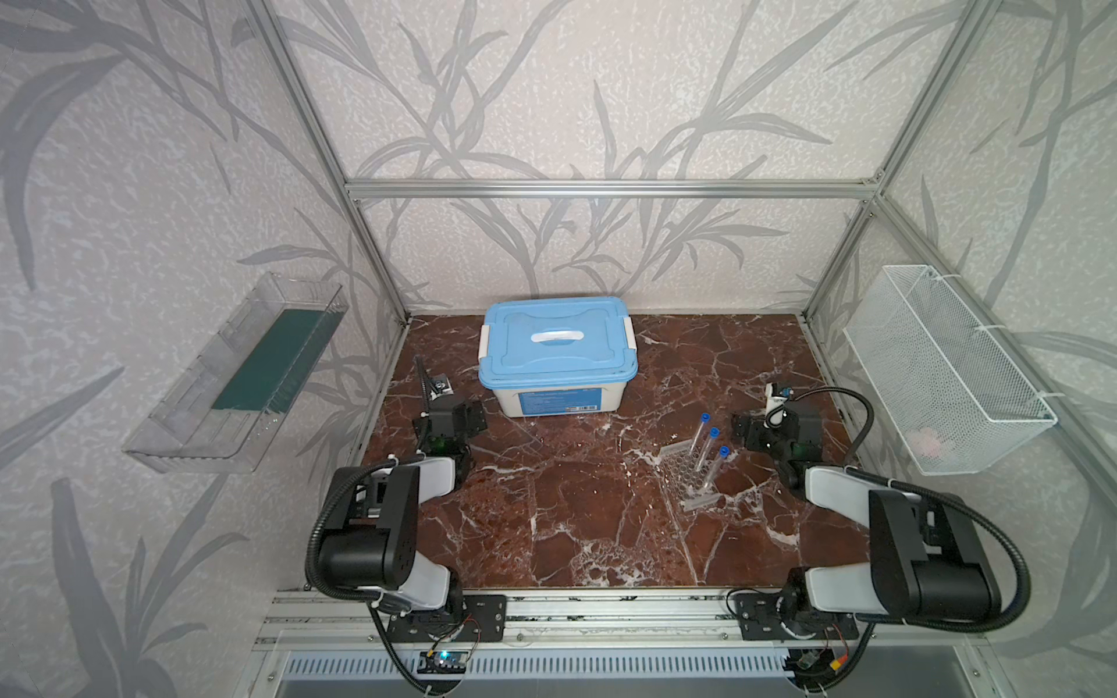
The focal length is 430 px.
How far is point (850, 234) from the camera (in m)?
1.054
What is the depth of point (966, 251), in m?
0.779
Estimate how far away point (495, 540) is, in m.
0.842
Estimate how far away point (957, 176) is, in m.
0.794
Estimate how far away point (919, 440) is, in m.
0.741
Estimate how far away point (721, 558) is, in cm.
82.3
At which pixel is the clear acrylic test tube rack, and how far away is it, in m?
(697, 489), 0.900 m
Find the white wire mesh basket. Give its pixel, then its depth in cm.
(953, 381), 64.7 cm
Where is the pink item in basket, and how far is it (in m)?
(926, 441), 0.740 m
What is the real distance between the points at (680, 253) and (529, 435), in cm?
61.2
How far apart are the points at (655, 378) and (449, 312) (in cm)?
62.8
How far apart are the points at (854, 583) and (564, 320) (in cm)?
69.3
